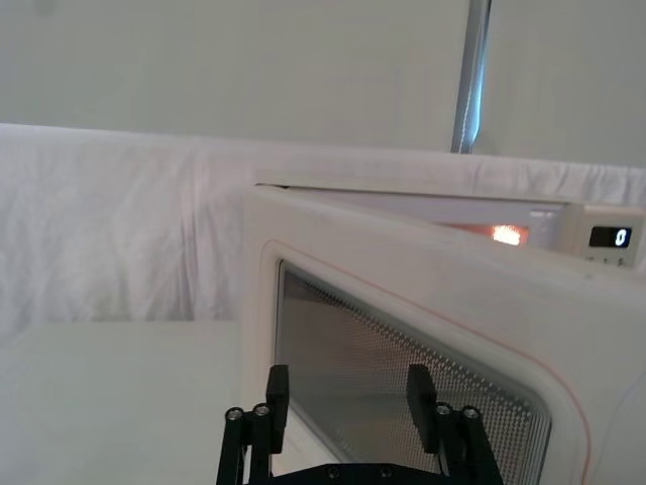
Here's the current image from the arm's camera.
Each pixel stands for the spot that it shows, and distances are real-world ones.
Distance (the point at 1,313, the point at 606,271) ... 32.5 inches.
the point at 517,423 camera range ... 6.5 inches.
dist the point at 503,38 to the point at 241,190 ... 29.9 inches.
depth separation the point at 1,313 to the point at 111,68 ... 8.1 inches.
